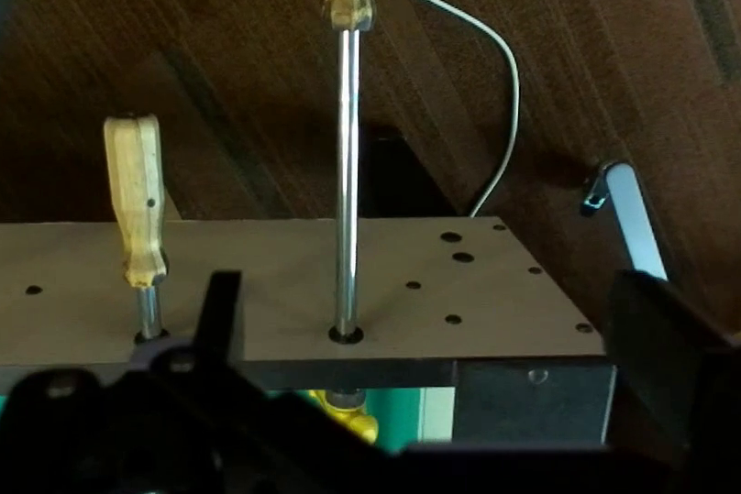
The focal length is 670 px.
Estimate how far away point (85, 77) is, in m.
1.29
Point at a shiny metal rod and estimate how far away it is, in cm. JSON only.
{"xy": [349, 38], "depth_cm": 43.6}
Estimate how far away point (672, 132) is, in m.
1.37
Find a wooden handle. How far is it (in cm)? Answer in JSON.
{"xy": [129, 134], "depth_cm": 45.0}
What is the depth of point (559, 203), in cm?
142.1
